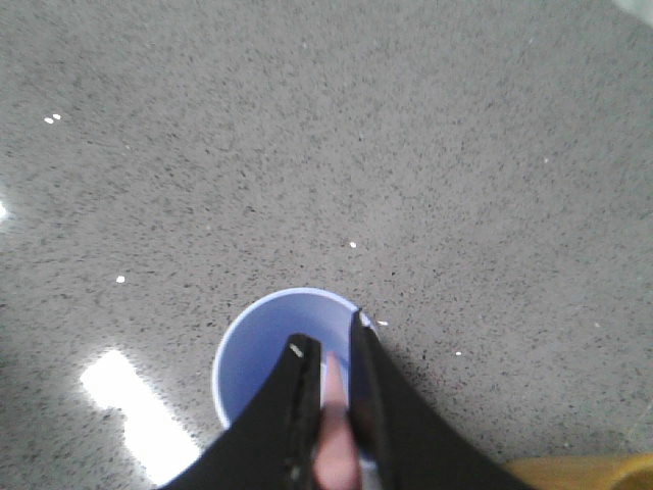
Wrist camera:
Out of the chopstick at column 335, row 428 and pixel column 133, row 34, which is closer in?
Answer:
The nearer one is the chopstick at column 335, row 428.
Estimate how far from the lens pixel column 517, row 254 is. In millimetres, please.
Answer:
Looks like 372 millimetres.
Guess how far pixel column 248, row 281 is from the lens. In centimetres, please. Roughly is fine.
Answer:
Depth: 36 centimetres.
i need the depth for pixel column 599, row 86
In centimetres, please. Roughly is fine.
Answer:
I'd estimate 44 centimetres.
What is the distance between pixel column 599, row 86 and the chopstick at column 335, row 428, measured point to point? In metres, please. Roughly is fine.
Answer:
Somewhere around 0.46 metres.
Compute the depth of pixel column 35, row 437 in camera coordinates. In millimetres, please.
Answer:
That's 311 millimetres.
